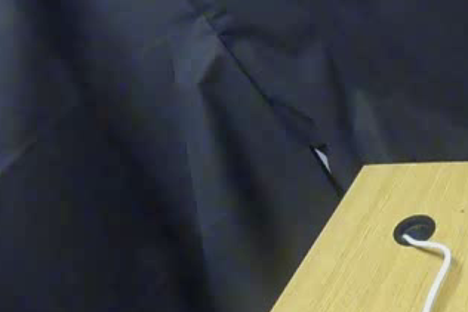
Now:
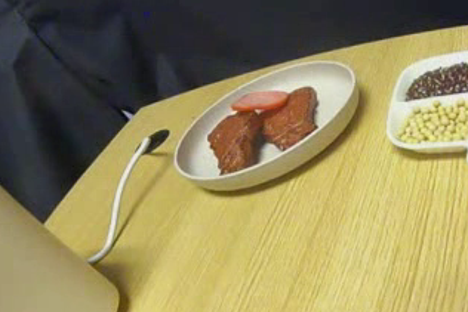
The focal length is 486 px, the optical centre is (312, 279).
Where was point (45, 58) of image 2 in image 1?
[237, 80]
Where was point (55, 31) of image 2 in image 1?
[251, 50]
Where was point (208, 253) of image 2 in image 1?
out of view
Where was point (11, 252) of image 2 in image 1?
out of view
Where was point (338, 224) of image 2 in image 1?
out of view
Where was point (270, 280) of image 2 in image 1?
out of view
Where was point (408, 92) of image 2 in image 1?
out of view
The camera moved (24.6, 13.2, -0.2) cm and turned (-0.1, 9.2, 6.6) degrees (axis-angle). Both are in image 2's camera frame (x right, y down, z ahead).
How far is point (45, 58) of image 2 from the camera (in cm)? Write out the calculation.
In image 1: (237, 80)
Lens distortion: too large to triangulate
Estimated depth ~ 85.2 cm
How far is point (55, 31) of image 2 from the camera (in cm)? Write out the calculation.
In image 1: (251, 50)
Lens distortion: too large to triangulate
Estimated depth ~ 82.7 cm
